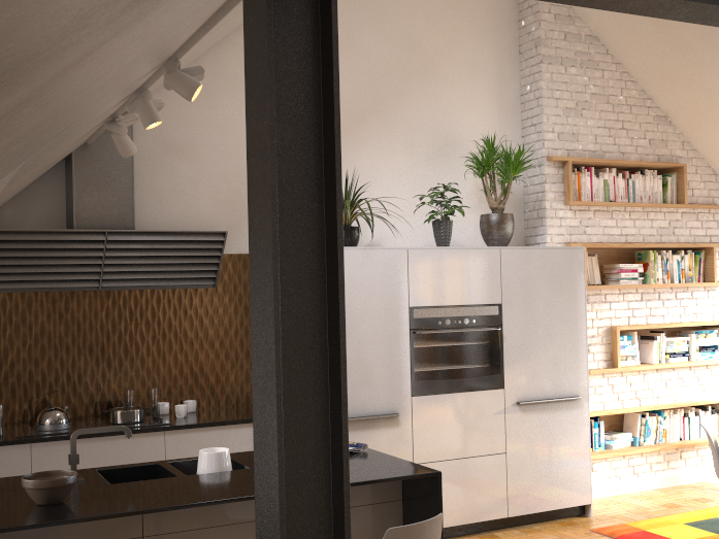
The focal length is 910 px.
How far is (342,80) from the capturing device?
22.3 feet

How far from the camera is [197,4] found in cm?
234

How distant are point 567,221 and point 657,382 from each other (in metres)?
1.63

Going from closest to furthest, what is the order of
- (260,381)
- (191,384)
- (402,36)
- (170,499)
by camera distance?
1. (260,381)
2. (170,499)
3. (191,384)
4. (402,36)

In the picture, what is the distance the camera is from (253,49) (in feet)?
5.56

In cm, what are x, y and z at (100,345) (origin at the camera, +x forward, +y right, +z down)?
(599, -168, 50)

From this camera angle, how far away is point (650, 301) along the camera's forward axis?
763 centimetres

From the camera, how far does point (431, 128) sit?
7.11 metres

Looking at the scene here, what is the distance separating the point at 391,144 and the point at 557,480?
9.10 ft

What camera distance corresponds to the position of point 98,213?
571 centimetres

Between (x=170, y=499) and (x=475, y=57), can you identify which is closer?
(x=170, y=499)

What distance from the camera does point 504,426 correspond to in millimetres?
6373

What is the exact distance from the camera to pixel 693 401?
25.5 ft

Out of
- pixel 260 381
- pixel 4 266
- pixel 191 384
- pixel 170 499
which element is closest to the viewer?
pixel 260 381

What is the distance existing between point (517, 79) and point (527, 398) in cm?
267

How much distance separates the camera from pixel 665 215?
774 centimetres

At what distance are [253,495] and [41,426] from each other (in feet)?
7.68

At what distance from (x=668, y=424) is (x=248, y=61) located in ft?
22.5

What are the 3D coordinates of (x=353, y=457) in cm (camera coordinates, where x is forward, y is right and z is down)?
(437, -3, 90)

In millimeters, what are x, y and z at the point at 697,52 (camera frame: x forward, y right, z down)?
(6938, 2589, -1665)

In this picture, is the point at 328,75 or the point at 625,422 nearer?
the point at 328,75

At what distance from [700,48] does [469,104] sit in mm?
1794

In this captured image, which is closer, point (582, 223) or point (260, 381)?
point (260, 381)
